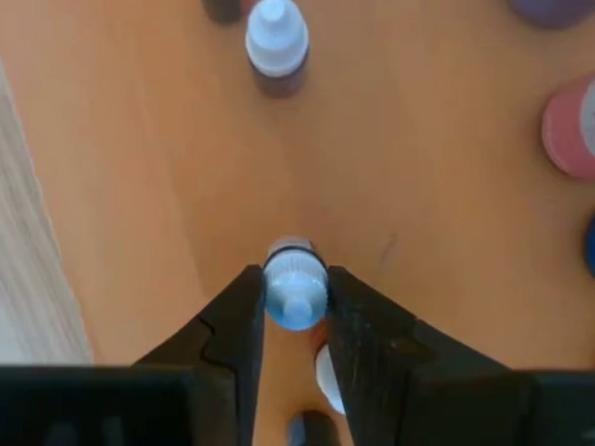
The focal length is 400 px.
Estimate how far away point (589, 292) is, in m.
0.138
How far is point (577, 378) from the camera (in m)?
0.036
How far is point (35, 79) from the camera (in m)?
0.154
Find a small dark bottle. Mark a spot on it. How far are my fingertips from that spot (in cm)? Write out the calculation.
Where the fingertips would meet: at (299, 291), depth ≈ 10.9 cm
Small dark bottle: at (278, 37), depth ≈ 10.5 cm
Ahead = object depth - fingertip depth = 10.5 - 10.9 = -0.4 cm
Right of the fingertips ≈ -0.6 cm
Down from the fingertips ≈ -6.7 cm
Straight-line distance = sqrt(ahead^2 + right^2 + down^2) = sqrt((-0.4)^2 + (-0.6)^2 + (-6.7)^2) = 6.7 cm
